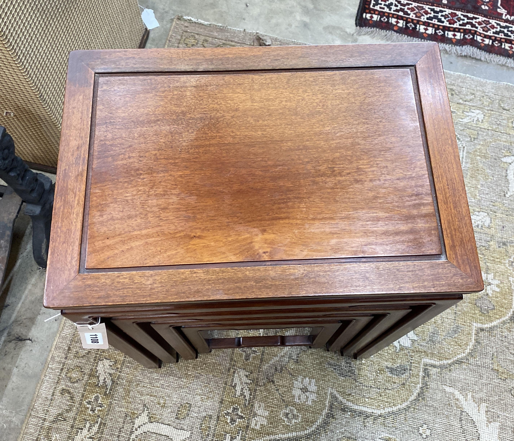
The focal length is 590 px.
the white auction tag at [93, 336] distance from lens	73 cm
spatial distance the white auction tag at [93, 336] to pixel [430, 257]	42 cm
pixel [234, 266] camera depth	69 cm
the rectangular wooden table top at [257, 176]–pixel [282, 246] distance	10 cm
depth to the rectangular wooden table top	73 cm
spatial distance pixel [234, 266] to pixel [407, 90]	33 cm
